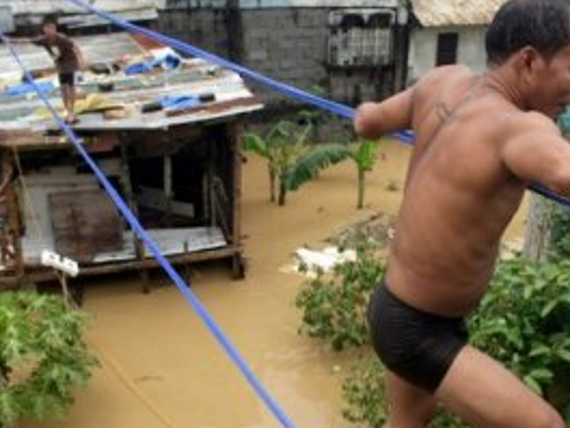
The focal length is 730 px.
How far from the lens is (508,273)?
5.75m

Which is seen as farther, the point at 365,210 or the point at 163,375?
the point at 365,210

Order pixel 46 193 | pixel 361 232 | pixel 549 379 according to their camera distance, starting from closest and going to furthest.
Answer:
pixel 549 379 → pixel 46 193 → pixel 361 232

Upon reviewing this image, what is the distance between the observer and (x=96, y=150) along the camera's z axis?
9.27 metres

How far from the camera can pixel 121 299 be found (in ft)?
31.5

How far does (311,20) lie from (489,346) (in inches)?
437

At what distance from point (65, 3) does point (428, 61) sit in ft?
24.0

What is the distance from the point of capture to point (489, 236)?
2144mm

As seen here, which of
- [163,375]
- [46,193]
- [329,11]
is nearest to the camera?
[163,375]

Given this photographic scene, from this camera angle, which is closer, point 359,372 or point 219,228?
point 359,372

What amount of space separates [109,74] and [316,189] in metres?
4.30

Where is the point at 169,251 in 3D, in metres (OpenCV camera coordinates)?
(-1.47, 0.50, 9.69)

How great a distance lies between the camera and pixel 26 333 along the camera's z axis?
698 cm

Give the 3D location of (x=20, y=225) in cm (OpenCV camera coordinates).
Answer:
(-316, 16, 921)

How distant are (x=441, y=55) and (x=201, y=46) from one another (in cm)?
516

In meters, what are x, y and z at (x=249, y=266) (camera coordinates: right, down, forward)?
(-0.48, 0.76, 10.45)

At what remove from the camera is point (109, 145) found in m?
9.23

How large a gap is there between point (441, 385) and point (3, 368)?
19.1 ft

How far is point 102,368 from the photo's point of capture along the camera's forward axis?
8.17 meters

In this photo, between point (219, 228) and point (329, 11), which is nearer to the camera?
point (219, 228)

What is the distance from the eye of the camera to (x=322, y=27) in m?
15.4

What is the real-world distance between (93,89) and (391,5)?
7.67 m

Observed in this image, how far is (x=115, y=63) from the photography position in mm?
11331
